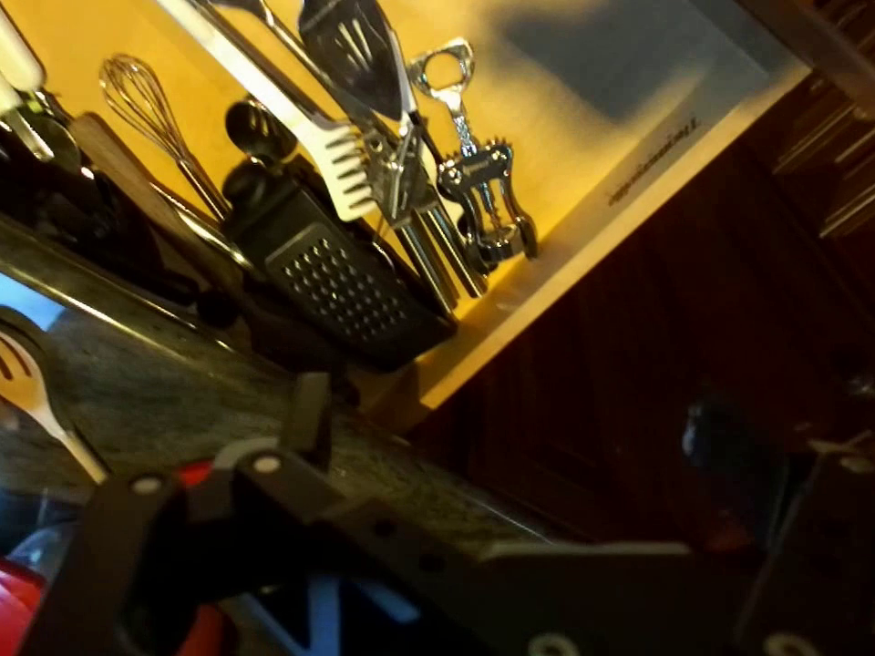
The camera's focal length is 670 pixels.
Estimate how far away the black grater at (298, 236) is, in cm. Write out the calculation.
Physical span ≈ 23.1 cm
Edge pixels: (233, 171), (417, 356)
Span in the image = √((417 - 233)² + (356 - 171)²) = 261 px
Distance = focal length × physical span / span in the image = 670 × 23.1 / 261 = 59.3 cm
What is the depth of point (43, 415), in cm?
52.3
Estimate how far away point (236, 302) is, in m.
0.63
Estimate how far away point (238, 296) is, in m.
0.62
